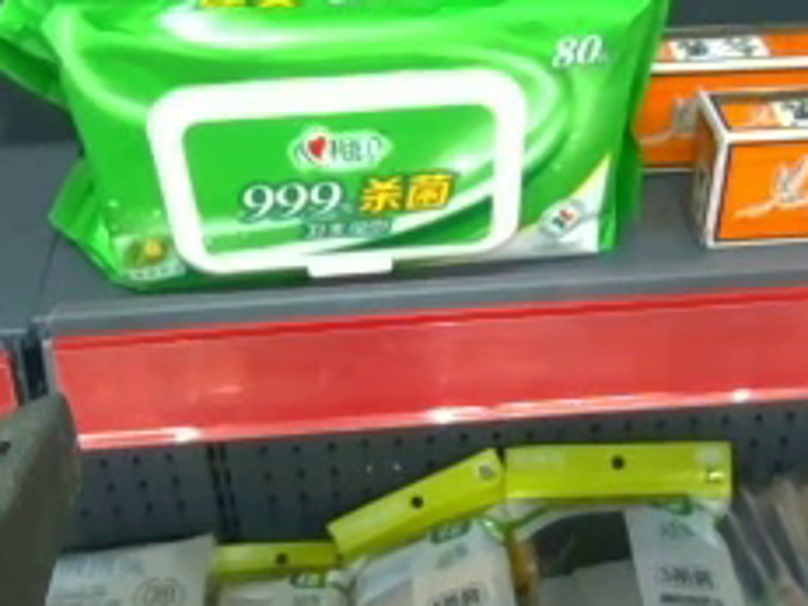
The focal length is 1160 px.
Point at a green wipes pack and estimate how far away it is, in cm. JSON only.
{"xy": [351, 96], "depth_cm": 34.4}
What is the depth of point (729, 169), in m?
0.399
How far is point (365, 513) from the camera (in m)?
0.811
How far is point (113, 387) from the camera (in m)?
0.397
